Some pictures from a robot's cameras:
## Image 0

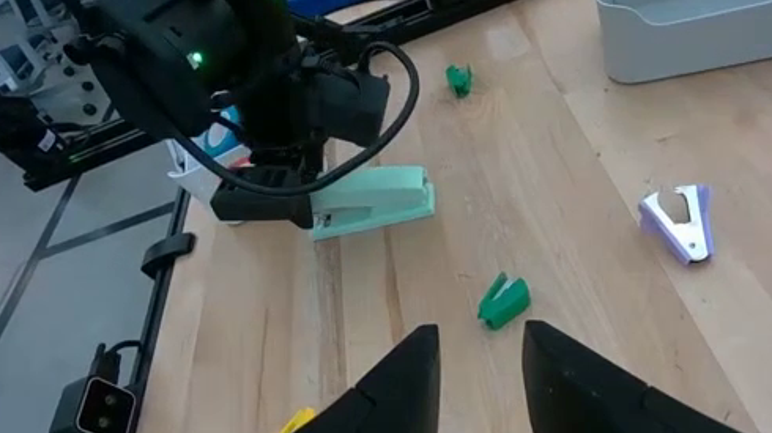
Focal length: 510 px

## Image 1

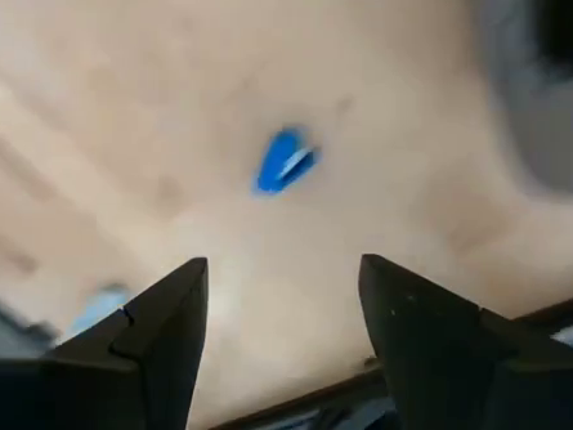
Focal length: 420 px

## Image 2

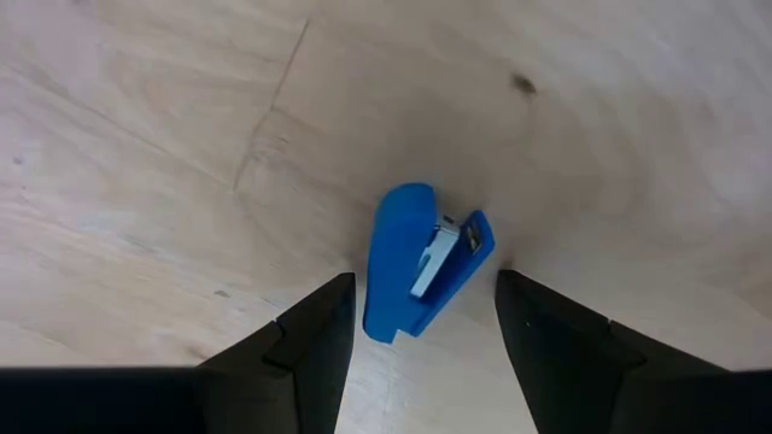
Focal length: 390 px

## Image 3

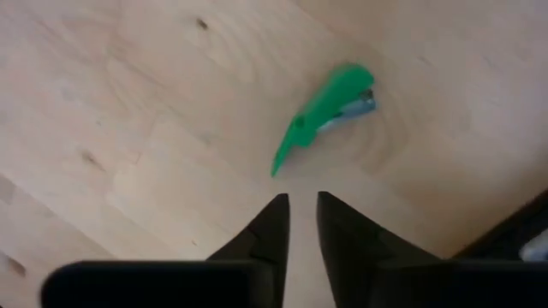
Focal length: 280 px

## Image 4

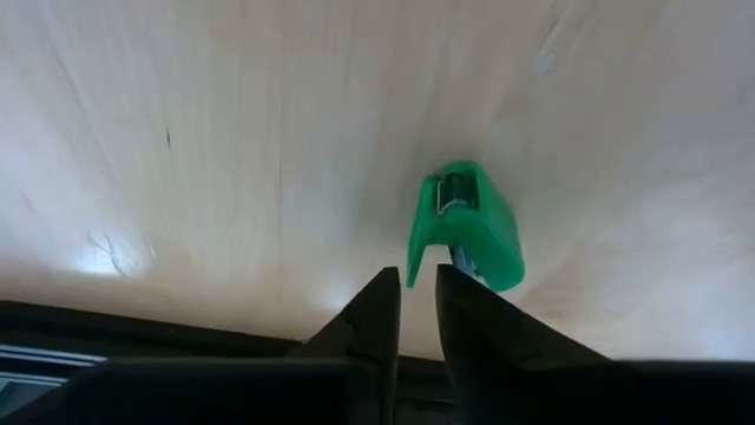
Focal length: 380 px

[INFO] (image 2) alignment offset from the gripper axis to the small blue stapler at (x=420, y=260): 3 mm to the left, 15 mm up
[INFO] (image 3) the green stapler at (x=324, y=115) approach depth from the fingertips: 46 mm
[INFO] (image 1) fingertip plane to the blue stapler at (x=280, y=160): 138 mm
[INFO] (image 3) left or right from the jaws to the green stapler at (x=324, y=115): Right
